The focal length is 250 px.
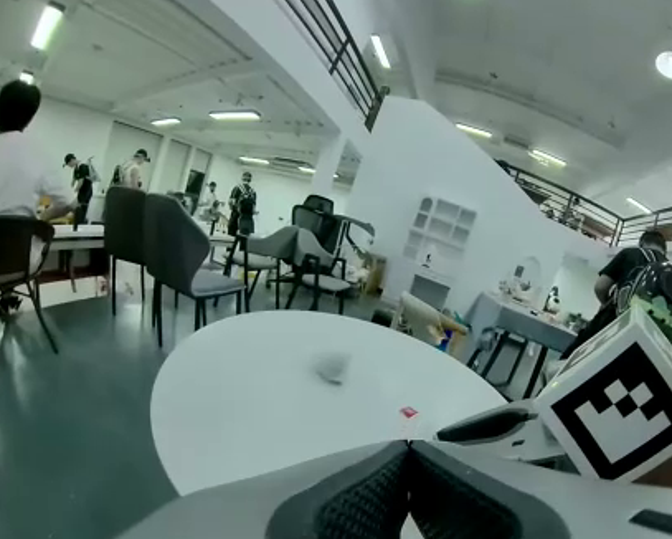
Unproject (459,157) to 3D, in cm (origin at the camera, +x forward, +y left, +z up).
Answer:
(392.5, -202.5, 203.3)

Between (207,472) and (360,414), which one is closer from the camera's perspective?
(207,472)

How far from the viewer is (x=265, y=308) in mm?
2412

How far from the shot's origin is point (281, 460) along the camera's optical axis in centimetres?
17.5

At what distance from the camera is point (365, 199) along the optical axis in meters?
4.643

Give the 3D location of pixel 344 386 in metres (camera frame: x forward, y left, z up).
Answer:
(0.304, -0.006, -0.150)

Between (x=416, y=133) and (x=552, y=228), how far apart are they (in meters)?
2.987

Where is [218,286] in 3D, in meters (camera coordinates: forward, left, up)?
(1.333, 0.620, -0.076)

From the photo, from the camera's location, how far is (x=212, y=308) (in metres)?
2.111

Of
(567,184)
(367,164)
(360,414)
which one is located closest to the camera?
(360,414)

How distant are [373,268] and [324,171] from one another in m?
1.763

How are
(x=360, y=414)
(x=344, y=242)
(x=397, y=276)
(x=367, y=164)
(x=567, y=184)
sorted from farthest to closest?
(x=567, y=184), (x=367, y=164), (x=397, y=276), (x=344, y=242), (x=360, y=414)

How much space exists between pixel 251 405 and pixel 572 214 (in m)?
7.061

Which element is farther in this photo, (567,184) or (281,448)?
(567,184)

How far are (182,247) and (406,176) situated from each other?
13.292ft

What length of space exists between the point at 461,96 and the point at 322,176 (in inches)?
217.18

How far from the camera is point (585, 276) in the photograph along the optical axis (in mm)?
4364

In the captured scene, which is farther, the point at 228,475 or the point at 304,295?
the point at 304,295

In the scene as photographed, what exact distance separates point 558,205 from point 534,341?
5.642 meters

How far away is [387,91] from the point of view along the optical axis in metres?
4.831

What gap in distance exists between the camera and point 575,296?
4.448 meters

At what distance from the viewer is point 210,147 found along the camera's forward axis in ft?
20.435

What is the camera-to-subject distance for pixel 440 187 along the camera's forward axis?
405.2cm
